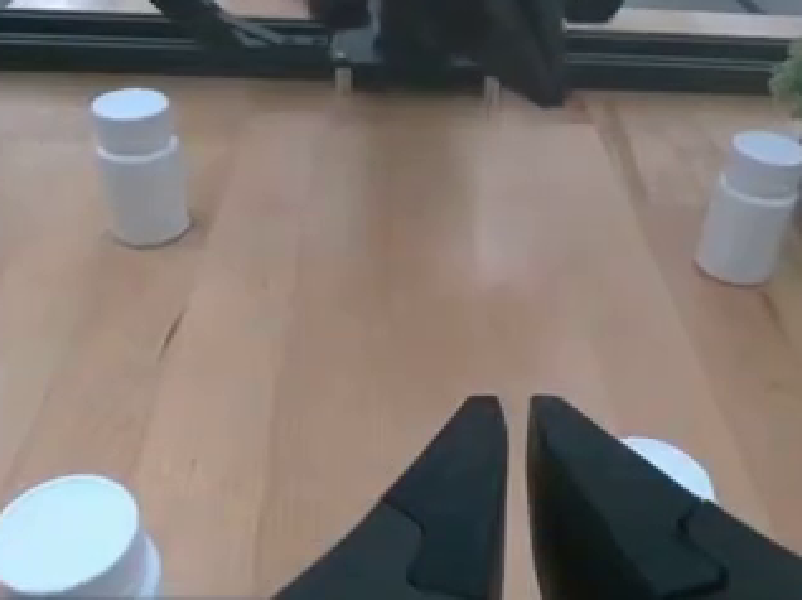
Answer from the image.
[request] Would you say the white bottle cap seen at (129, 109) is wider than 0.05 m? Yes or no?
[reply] no
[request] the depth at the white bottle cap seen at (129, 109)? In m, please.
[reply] 0.384
